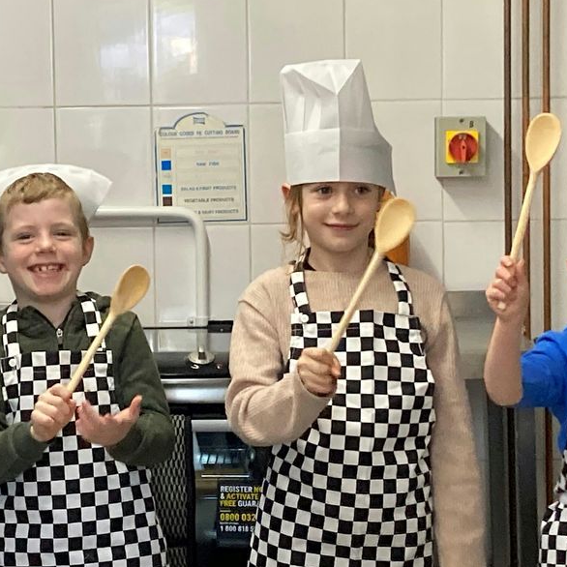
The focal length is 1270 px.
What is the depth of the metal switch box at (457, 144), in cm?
247.5
